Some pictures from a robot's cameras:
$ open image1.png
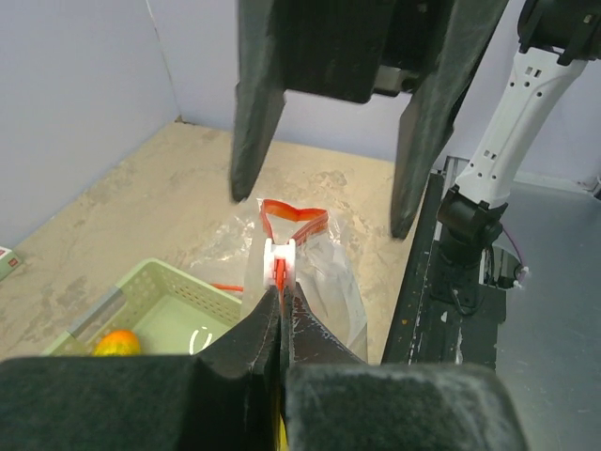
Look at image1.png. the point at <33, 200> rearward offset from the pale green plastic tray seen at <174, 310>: 131 millimetres
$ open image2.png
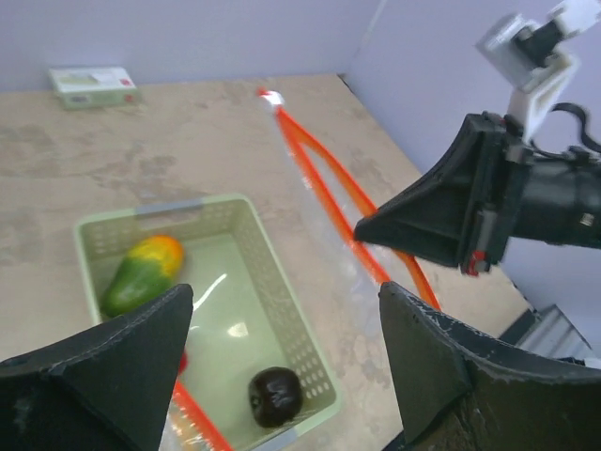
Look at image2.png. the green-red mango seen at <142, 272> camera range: 410 millimetres
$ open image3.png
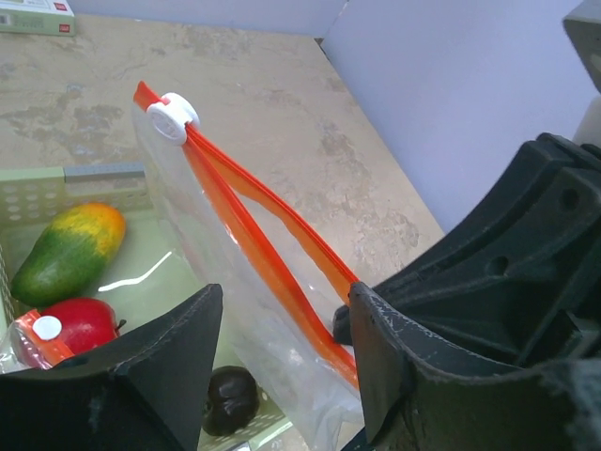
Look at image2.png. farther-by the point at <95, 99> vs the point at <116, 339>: 490 millimetres
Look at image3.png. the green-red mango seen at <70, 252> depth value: 328 millimetres
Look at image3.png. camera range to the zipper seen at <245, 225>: 147 millimetres
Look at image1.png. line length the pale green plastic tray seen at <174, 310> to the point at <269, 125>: 514 millimetres
